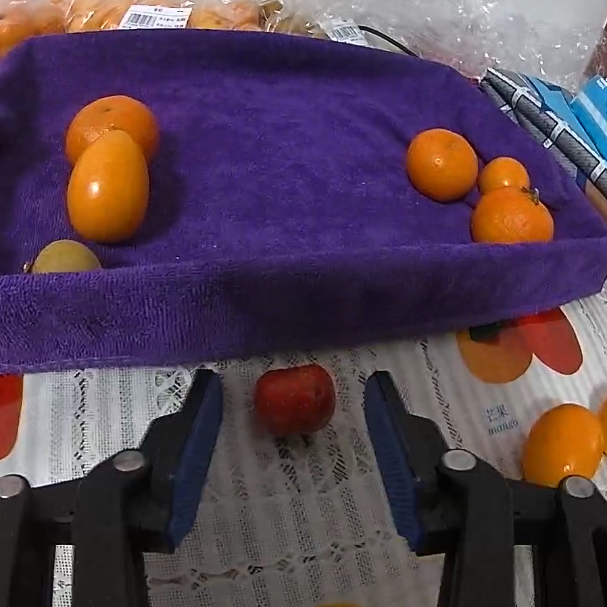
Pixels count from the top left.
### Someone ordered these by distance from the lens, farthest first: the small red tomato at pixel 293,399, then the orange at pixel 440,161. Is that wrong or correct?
wrong

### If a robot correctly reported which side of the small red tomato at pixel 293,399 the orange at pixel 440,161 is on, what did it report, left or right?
right

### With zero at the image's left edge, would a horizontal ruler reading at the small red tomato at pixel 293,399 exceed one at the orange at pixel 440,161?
no

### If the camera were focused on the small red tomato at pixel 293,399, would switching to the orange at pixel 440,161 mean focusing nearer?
no

